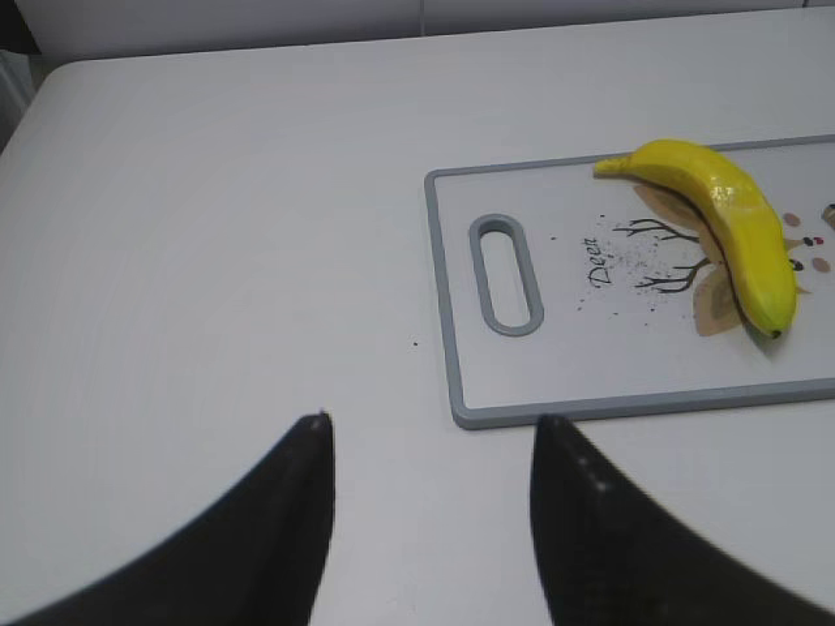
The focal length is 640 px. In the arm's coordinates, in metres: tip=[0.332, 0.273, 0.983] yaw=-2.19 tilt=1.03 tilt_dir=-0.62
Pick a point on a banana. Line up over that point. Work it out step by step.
Banana: at (723, 192)
Spot straight below the gripper: below the image
Offset right in the image ~ 0.202 m
Offset up in the image ~ 0.278 m
Image right, in the arm's axes = (cos(yaw), sin(yaw)) = (cos(-2.19), sin(-2.19)) = (-0.580, -0.814)
Image up, in the arm's axes = (-sin(yaw), cos(yaw)) = (0.814, -0.580)
Move = offset right * image right + offset up * image up = 0.202 * (-0.580, -0.814) + 0.278 * (0.814, -0.580) = (0.109, -0.326) m
Target = tip + move = (0.332, 0.273) + (0.109, -0.326) = (0.441, -0.053) m
Distance to move = sqrt(0.109**2 + (-0.326)**2) = 0.344 m
Lined up already (within 0.02 m)? 0.344 >= 0.02, so no
